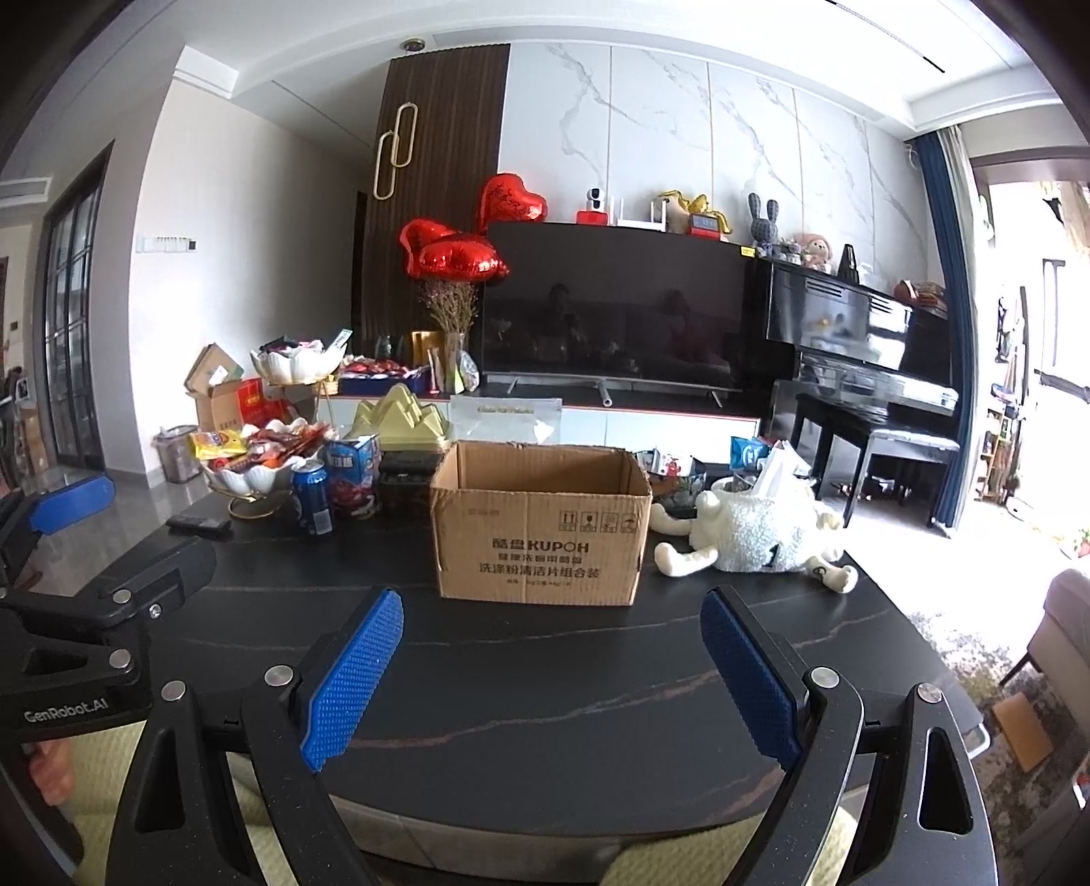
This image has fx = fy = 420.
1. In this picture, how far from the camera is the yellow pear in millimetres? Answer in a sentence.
The camera can't see the yellow pear from here.
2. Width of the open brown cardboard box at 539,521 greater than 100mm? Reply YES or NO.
YES
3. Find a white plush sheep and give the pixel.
755,538
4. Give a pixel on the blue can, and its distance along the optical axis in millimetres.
315,496, 556mm
